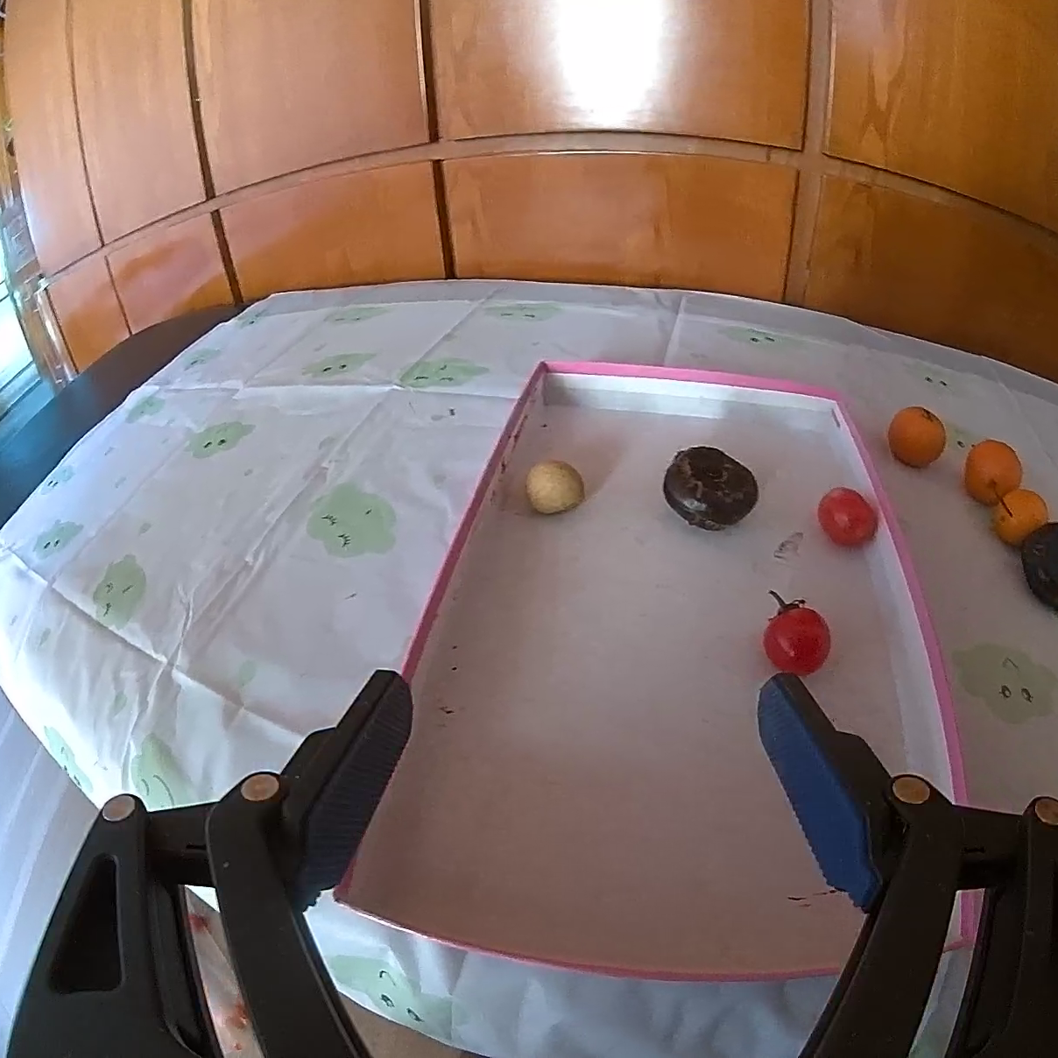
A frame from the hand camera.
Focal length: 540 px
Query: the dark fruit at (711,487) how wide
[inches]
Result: 1.7 in.
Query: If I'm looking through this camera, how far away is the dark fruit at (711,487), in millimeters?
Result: 242 mm.
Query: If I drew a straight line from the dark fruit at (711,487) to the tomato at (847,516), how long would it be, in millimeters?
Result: 68 mm.
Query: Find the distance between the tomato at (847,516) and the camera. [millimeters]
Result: 234 mm.
